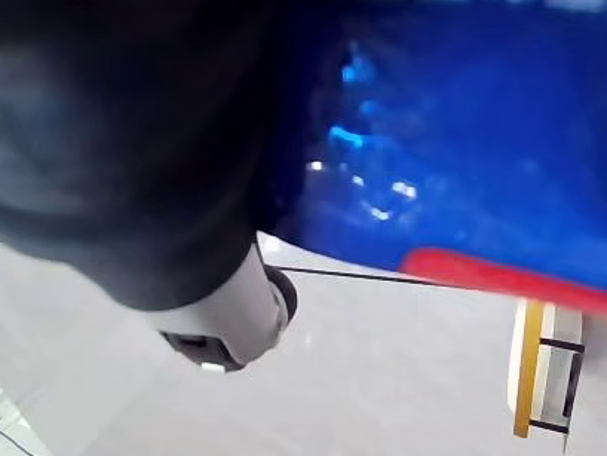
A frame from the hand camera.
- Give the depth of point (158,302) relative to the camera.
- Estimated at 2.9 inches.
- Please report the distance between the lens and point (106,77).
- It's roughly 1.9 inches from the lens.
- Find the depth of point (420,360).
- It's about 24.0 inches away.
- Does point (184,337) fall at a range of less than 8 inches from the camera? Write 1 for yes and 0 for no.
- 1
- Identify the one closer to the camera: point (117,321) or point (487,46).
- Point (487,46) is closest.
